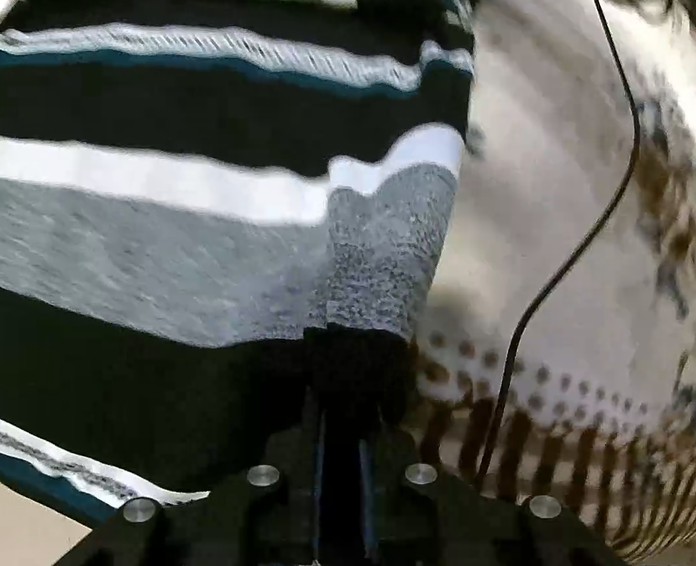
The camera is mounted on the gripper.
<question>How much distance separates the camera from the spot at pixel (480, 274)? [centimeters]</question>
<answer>About 21.9 cm.</answer>
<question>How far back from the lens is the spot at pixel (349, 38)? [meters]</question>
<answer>About 0.236 m.</answer>
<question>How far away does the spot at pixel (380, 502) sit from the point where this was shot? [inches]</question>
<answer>About 2.9 in.</answer>
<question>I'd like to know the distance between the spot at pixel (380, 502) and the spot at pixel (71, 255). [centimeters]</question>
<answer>About 17.1 cm.</answer>
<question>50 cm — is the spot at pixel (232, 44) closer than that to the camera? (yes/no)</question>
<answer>Yes.</answer>
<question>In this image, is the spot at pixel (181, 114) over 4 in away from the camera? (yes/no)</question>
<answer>Yes.</answer>
